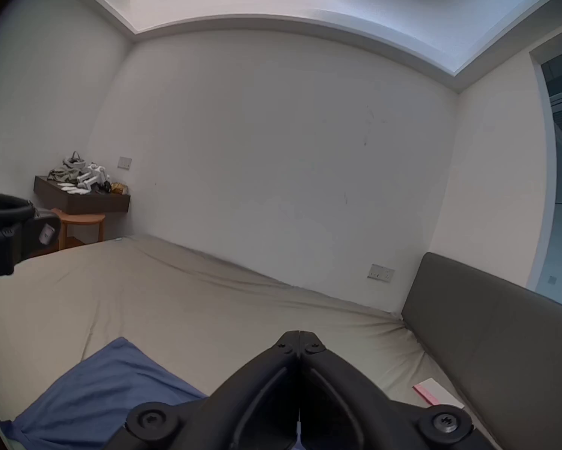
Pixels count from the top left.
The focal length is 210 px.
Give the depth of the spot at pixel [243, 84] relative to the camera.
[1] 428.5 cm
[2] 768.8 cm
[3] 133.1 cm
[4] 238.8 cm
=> [3] 133.1 cm
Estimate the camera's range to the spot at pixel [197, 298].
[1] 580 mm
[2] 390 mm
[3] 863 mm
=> [3] 863 mm
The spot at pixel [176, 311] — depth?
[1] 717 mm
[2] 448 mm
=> [1] 717 mm
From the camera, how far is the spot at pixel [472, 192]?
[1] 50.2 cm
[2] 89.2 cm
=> [2] 89.2 cm
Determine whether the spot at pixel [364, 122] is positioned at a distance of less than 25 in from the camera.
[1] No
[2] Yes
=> [1] No
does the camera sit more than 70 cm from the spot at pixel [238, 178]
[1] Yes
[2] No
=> [1] Yes
